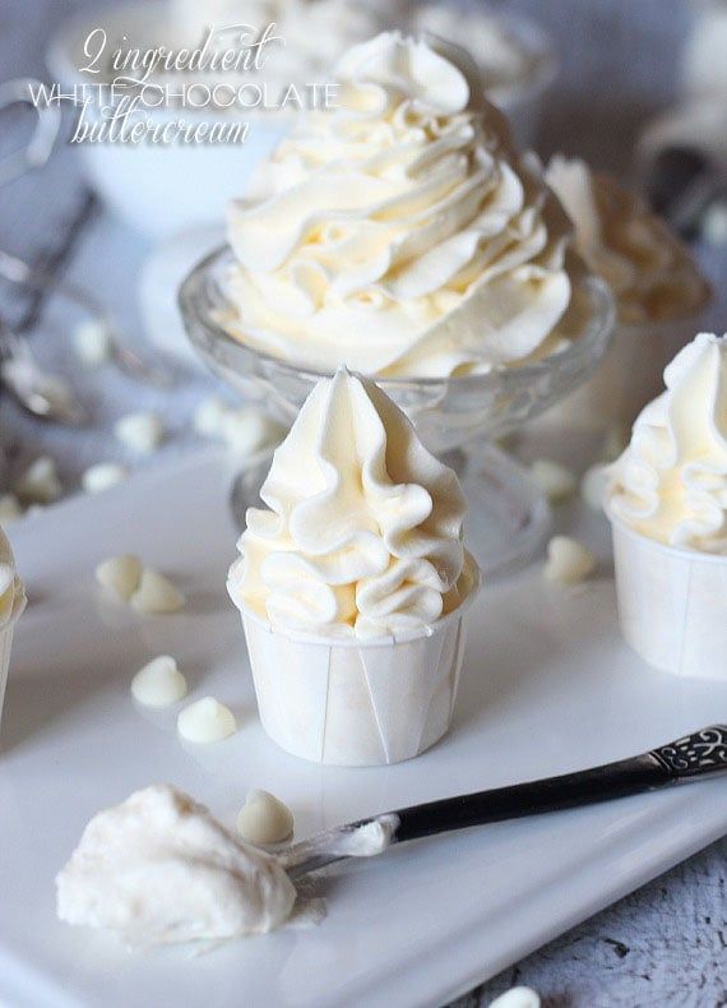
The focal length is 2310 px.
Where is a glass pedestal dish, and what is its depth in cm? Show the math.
Pixel: (429, 405)
Endpoints: (191, 340), (543, 496)
Size in pixels = sqrt((543 - 191)^2 + (496 - 340)^2) = 385 px
Real size ≈ 8.3 cm
Distance = focal length * real size / size in pixels = 2310 * 8.3 / 385 = 49.8 cm
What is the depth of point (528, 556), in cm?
51.2
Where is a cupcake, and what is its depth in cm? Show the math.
Pixel: (355, 582)
Endpoints: (355, 375), (355, 762)
Size in pixels = 762 - 375 = 387 px
Real size ≈ 7.2 cm
Distance = focal length * real size / size in pixels = 2310 * 7.2 / 387 = 43.0 cm
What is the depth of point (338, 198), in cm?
48.4
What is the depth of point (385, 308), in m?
0.478
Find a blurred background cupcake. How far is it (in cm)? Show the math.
Pixel: (634, 286)
Endpoints: (614, 179), (631, 421)
Size in pixels = sqrt((631 - 614)^2 + (421 - 179)^2) = 243 px
Real size ≈ 6.0 cm
Distance = focal length * real size / size in pixels = 2310 * 6.0 / 243 = 57.0 cm
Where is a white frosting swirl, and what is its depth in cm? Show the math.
Pixel: (399, 230)
Endpoints: (234, 245), (565, 217)
Size in pixels = sqrt((565 - 234)^2 + (245 - 217)^2) = 332 px
Real size ≈ 7.0 cm
Distance = focal length * real size / size in pixels = 2310 * 7.0 / 332 = 48.7 cm
